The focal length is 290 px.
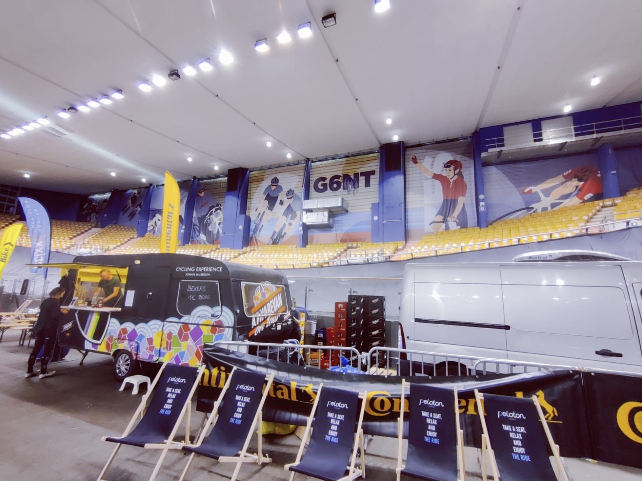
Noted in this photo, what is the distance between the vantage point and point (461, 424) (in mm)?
2711

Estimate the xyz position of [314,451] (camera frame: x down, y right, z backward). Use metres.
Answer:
(1.93, -0.06, -2.62)

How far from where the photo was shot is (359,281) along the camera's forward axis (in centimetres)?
941

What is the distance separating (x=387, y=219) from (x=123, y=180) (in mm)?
17839

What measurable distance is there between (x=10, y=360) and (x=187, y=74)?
29.2 feet

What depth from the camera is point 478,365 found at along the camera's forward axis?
12.8ft

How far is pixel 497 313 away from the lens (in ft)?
13.0

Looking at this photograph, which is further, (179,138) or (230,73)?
(179,138)

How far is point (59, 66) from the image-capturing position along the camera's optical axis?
9023mm

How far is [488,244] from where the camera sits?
8.76 metres

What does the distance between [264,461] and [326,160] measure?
555 inches

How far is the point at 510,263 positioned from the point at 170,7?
916 cm

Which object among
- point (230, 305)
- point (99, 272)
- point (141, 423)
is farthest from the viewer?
point (99, 272)

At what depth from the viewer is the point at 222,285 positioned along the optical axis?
4.91 meters

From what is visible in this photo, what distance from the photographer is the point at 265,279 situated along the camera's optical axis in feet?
20.0

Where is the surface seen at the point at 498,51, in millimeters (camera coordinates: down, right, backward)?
(-5166, 4827, -7824)

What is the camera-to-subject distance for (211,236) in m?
17.6

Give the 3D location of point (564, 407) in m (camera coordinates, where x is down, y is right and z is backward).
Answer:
(1.49, 2.18, -2.57)

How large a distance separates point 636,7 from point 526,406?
941 cm

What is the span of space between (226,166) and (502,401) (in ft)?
55.3

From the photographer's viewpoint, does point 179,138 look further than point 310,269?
Yes

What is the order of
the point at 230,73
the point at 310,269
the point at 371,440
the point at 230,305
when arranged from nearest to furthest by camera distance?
the point at 371,440
the point at 230,305
the point at 230,73
the point at 310,269

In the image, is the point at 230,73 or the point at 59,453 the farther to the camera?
the point at 230,73
